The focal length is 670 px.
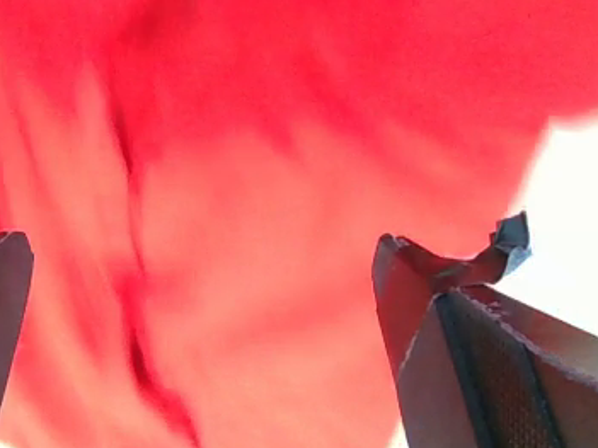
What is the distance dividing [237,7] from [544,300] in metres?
0.140

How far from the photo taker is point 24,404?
0.260 m

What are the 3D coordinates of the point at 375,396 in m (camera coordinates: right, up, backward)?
(0.027, -0.063, -0.259)

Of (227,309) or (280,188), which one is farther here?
(227,309)

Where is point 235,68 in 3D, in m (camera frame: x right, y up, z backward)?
(-0.016, 0.039, -0.164)

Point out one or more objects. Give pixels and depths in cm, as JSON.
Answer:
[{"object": "blurred red cloth", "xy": [225, 17], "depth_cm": 15.6}]

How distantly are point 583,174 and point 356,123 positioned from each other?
2.66 inches

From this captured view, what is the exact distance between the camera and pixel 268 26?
15.7 centimetres

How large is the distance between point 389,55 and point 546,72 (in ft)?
0.128

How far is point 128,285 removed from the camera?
8.61 inches

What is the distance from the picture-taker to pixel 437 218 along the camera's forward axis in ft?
0.673

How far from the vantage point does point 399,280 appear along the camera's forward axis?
13.8cm

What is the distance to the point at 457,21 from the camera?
16.0cm

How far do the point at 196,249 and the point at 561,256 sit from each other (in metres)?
0.112

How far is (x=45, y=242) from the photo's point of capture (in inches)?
8.12

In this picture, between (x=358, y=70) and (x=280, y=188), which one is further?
(x=280, y=188)

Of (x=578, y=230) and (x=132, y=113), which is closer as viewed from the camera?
(x=132, y=113)

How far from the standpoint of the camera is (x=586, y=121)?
185mm
